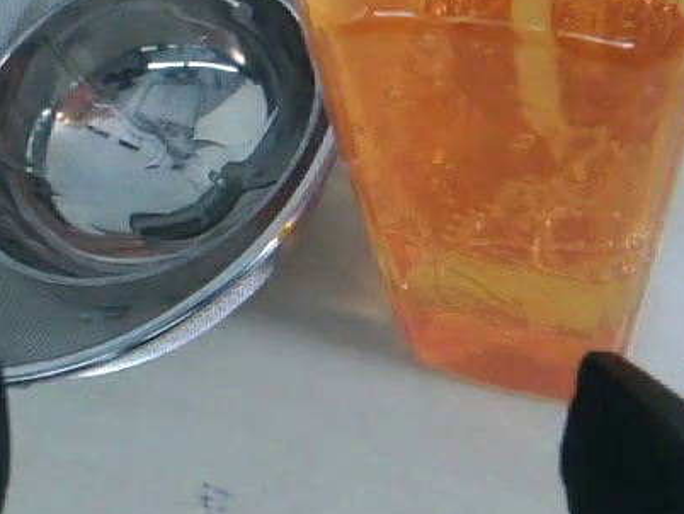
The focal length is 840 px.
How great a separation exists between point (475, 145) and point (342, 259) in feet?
0.573

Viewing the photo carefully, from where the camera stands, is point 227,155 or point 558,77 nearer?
point 558,77

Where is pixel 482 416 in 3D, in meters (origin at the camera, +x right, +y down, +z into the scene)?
(0.047, 0.053, 0.293)

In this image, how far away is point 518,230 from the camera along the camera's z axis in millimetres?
185

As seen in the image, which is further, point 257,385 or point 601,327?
point 257,385

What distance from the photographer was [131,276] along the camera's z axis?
0.264 metres

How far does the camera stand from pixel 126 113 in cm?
32.6

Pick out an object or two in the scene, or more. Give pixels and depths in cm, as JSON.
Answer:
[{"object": "orange soap bottle", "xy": [518, 155], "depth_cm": 15.9}]

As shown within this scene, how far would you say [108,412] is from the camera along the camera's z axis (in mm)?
317

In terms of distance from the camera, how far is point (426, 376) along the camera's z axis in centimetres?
30.3

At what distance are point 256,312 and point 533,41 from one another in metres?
0.211

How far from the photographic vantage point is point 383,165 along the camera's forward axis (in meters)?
0.181

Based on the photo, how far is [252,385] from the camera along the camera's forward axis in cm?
31.3

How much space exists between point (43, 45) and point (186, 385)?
0.146 m

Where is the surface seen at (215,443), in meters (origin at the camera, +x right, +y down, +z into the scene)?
(-0.045, 0.066, 0.304)

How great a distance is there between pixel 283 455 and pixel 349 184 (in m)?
0.114

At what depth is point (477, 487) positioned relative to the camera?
0.283 meters

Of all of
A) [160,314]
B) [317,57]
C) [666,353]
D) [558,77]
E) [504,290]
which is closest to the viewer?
[558,77]
